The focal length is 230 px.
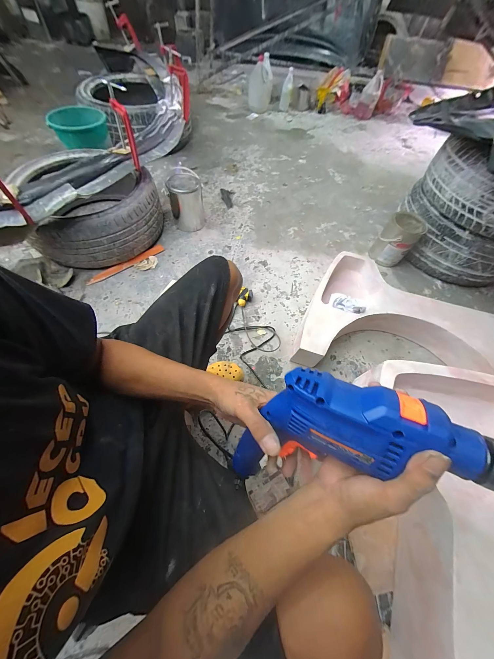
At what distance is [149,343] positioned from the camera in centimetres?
45.1

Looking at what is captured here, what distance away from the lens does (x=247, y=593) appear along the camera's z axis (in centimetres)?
23.0

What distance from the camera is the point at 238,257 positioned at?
45.14 inches

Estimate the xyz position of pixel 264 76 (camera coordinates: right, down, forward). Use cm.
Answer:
(15.3, -216.9, 195.3)

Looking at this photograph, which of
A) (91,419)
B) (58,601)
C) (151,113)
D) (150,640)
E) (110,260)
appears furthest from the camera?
(151,113)

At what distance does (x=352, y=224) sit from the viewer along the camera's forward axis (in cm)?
135.1

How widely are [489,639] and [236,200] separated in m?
1.67

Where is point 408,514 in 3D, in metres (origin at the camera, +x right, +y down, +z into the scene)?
(0.314, 0.361, 0.442)

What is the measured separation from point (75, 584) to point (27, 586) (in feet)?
0.13

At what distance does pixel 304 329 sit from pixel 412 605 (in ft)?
2.08

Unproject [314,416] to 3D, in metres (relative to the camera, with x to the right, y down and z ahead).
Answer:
(0.067, 0.086, 0.225)

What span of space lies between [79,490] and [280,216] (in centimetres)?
143.4

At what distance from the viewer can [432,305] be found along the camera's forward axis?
90.3 centimetres

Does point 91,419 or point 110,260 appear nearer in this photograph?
point 91,419

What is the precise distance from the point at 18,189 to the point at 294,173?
148.2cm

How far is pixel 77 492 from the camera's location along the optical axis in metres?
0.26

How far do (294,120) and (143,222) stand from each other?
2001mm

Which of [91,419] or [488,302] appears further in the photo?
[488,302]

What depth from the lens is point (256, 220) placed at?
130.7 centimetres

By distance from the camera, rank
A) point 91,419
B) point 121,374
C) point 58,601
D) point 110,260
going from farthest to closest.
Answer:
point 110,260
point 121,374
point 91,419
point 58,601

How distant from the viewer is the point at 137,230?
38.74 inches

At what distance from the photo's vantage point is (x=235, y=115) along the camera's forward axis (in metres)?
2.03

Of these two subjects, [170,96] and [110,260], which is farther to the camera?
[170,96]
